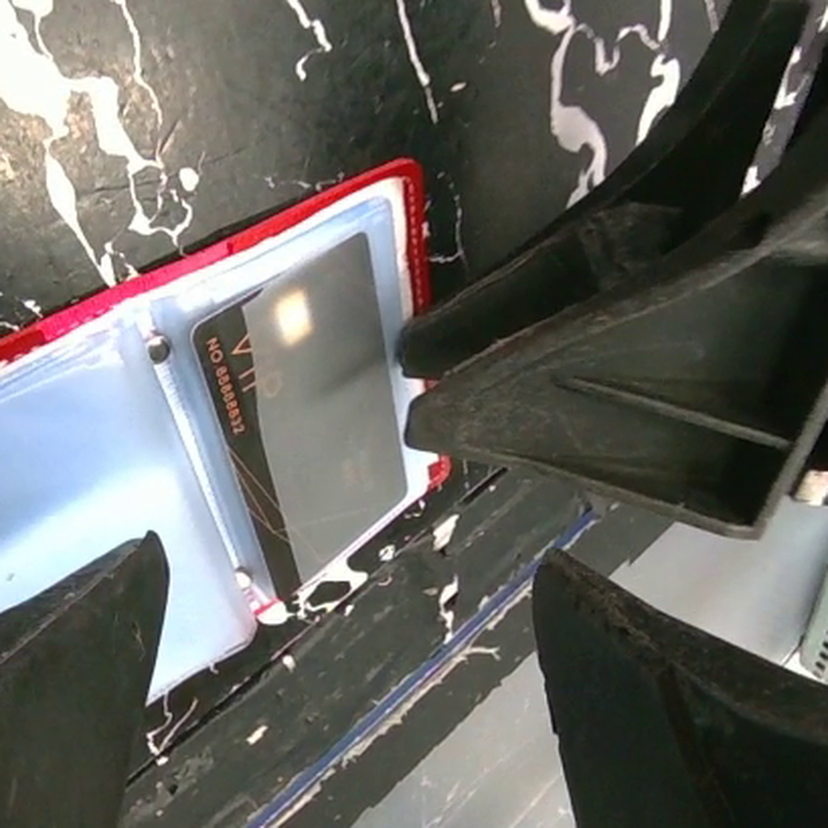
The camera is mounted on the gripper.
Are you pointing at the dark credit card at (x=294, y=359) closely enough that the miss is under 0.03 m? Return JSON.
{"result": true}
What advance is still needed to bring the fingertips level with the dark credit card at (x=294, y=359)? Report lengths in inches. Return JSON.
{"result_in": 2.2}
